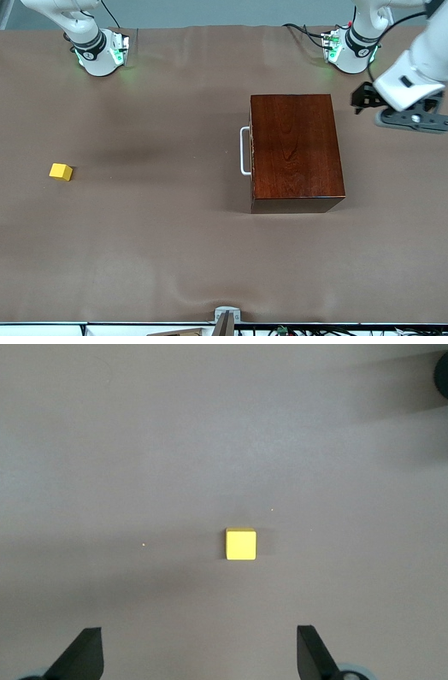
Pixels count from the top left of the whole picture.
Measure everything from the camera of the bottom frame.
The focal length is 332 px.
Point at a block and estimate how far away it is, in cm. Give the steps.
Pixel: (241, 544)
Opposite edges: (241, 528), (241, 561)
Span in the image = 561 - 528 = 33 px
Physical span ≈ 5.7 cm
Depth = focal length · physical span / span in the image = 332 · 5.7 / 33 = 57.3 cm
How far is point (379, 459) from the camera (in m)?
0.60
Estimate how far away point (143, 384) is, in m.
0.58
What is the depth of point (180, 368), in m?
0.58
